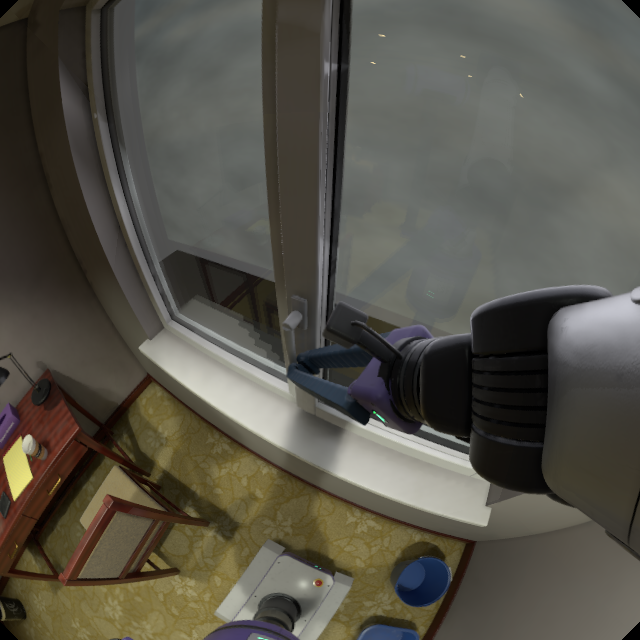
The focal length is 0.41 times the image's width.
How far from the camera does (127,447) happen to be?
136.7 cm

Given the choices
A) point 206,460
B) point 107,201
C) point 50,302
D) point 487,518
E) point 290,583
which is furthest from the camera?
point 206,460

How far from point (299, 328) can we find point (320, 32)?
0.46m

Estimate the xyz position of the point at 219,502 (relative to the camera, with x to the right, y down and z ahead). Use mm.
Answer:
(-589, 1070, 1220)

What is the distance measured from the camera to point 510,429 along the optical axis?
0.263ft

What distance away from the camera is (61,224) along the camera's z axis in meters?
0.81

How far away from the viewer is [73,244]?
2.839 ft

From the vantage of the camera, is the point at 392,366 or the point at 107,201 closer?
the point at 392,366

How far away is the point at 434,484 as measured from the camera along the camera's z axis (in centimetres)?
60.6

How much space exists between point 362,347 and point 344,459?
614mm

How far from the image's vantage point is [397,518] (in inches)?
42.82

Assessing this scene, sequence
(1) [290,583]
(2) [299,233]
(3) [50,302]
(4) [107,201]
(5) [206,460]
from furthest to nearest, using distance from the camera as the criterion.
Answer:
(5) [206,460]
(3) [50,302]
(1) [290,583]
(4) [107,201]
(2) [299,233]

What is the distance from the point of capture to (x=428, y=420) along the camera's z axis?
141 millimetres

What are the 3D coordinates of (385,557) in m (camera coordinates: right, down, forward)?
(0.361, 1.309, 1.014)

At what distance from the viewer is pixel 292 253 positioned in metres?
0.38

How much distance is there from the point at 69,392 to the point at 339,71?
195.8cm

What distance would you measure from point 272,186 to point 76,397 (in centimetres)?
183.0

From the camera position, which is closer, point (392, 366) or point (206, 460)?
point (392, 366)

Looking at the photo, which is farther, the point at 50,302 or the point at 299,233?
the point at 50,302

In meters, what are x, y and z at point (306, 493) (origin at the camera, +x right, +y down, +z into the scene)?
(-0.078, 1.001, 1.304)

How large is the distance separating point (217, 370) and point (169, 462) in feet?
3.54

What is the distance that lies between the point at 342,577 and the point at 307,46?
1736 mm

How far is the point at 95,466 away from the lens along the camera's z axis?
3.954ft
